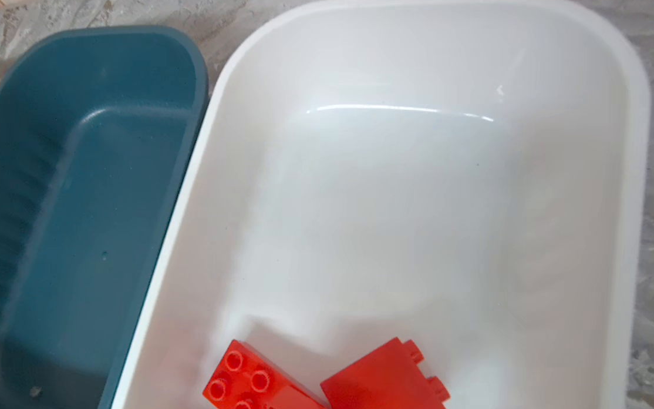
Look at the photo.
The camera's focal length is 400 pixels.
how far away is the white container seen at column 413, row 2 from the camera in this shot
19.7 cm
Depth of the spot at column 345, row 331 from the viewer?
20.9 cm
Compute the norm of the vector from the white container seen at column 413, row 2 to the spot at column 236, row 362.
17.5 cm
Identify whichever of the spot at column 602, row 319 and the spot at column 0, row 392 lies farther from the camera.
the spot at column 0, row 392
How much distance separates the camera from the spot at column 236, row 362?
18.8 cm
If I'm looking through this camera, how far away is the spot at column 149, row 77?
25.2 cm
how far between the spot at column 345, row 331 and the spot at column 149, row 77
19.6 cm
